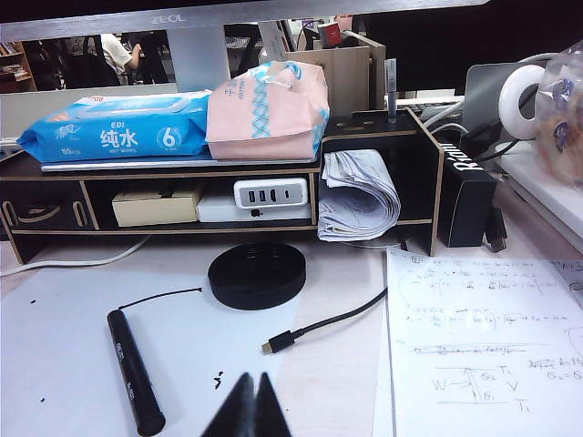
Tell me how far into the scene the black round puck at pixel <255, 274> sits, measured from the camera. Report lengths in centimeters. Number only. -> 42.0
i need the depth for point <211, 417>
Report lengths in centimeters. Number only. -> 28.6
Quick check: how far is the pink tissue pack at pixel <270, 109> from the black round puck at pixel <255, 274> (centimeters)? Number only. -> 16.5
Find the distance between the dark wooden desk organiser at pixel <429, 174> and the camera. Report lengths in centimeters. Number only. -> 44.3
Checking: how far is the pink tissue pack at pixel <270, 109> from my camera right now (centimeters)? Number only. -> 40.5
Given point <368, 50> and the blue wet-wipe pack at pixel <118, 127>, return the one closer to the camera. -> blue wet-wipe pack at pixel <118, 127>
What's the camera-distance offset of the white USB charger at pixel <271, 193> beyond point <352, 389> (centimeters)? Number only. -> 13.2
